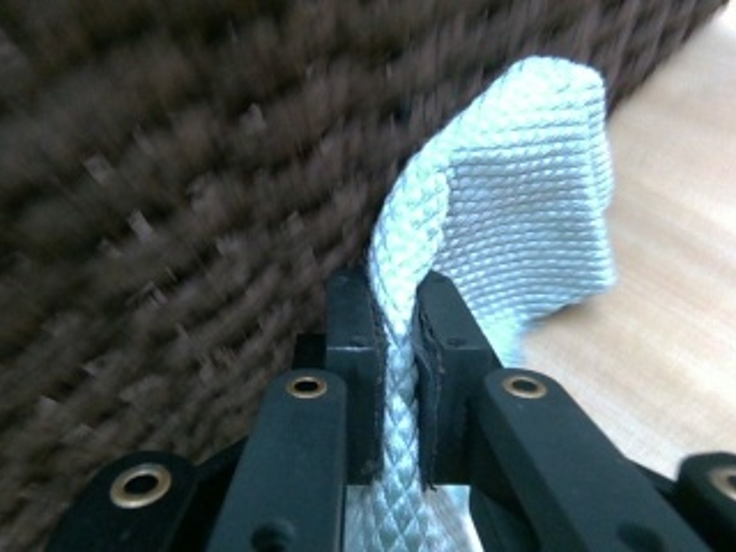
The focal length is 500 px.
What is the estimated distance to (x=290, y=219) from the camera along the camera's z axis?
10.3 centimetres

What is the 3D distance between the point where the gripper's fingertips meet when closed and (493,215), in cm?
3.2

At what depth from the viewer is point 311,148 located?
0.094 metres

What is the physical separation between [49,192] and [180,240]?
0.024 meters

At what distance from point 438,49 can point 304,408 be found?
77 millimetres

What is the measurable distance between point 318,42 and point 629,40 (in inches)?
5.20

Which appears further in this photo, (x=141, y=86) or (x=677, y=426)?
(x=677, y=426)

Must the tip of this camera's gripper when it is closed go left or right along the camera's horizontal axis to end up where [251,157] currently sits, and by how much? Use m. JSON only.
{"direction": "left", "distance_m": 0.024}

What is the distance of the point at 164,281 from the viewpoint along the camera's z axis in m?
0.091

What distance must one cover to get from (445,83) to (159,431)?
103 mm

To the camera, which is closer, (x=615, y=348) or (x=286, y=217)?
(x=286, y=217)

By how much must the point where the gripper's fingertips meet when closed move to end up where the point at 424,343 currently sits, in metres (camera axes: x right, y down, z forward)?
(0.006, 0.005, -0.030)

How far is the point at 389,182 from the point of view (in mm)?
98

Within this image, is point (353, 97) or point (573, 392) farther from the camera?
point (573, 392)

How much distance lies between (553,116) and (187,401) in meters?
0.101

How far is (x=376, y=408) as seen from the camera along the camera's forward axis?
77mm

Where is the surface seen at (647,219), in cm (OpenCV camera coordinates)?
(9.1, -1.8, 16.7)

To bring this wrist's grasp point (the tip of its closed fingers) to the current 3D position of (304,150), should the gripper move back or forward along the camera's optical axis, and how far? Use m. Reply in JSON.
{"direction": "back", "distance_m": 0.019}

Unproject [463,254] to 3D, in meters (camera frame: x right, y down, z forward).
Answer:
(0.023, -0.005, 0.121)

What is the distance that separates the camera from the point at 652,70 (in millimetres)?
200

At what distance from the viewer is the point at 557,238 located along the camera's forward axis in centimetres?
12.4

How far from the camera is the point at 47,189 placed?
2.65 inches

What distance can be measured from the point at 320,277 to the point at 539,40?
74mm

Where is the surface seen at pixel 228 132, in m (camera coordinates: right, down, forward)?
(-0.023, -0.024, 0.082)

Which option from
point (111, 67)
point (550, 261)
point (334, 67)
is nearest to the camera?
point (111, 67)

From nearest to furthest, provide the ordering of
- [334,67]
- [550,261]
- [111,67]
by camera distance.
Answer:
1. [111,67]
2. [334,67]
3. [550,261]

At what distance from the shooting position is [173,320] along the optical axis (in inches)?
3.86
